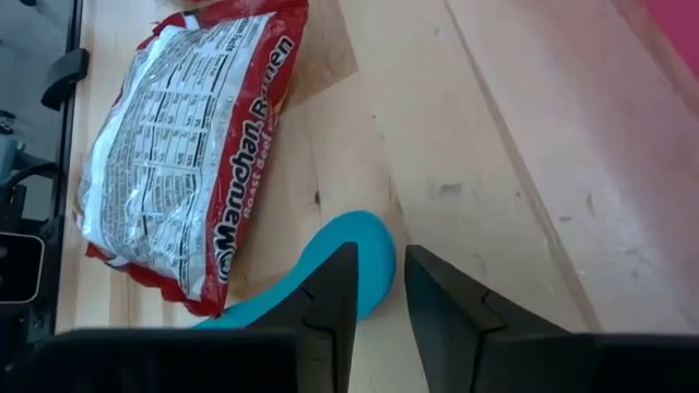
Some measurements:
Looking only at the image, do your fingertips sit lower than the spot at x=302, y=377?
No.

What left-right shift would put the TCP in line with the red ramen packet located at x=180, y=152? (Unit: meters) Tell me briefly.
About 0.077 m left, I think.

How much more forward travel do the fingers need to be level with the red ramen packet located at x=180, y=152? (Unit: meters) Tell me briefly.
Close to 0.042 m.

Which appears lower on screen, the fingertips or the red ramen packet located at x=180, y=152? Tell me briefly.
In the camera image, the fingertips appear lower than the red ramen packet located at x=180, y=152.

